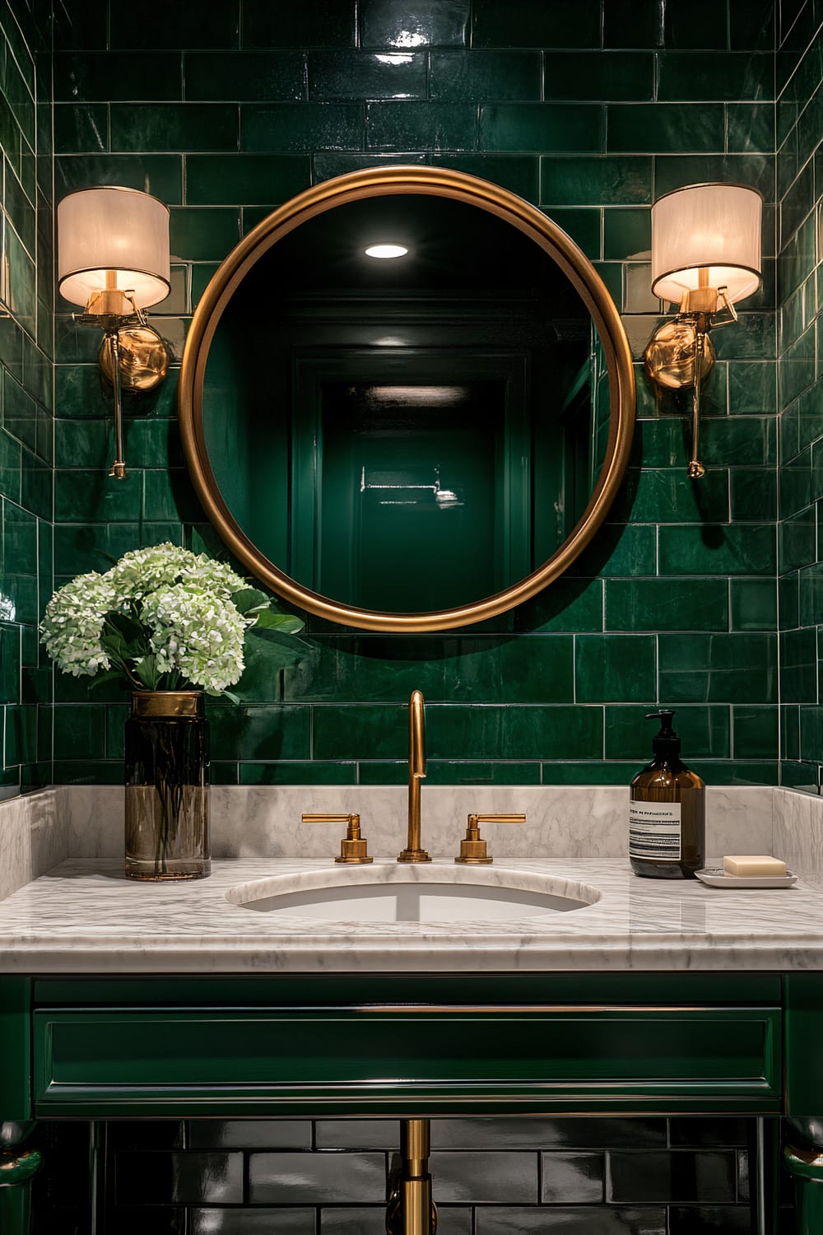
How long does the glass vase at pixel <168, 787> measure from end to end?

Around 0.2 metres

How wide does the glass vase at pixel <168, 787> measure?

Around 0.1 metres

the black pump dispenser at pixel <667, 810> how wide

Around 0.1 metres

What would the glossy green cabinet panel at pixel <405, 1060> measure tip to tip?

Around 0.8 metres

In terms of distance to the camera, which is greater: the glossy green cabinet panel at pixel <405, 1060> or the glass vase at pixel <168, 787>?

The glass vase

